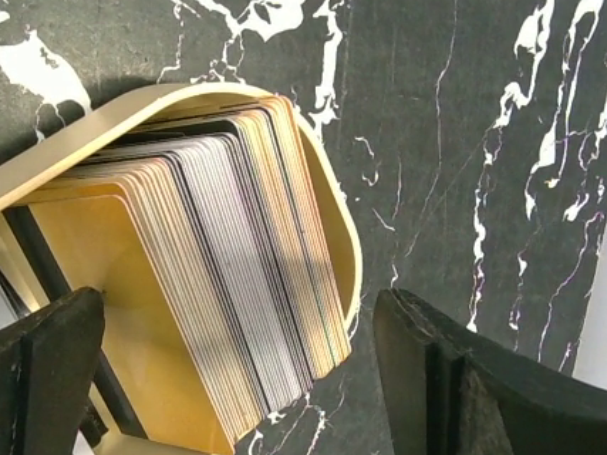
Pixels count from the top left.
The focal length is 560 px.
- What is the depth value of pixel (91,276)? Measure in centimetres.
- 14 cm
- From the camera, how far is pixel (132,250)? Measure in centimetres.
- 13 cm
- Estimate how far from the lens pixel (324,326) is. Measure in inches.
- 7 in
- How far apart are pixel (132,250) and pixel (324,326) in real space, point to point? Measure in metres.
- 0.07 m
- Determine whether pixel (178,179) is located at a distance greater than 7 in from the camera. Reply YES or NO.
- NO
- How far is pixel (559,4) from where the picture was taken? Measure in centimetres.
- 27 cm
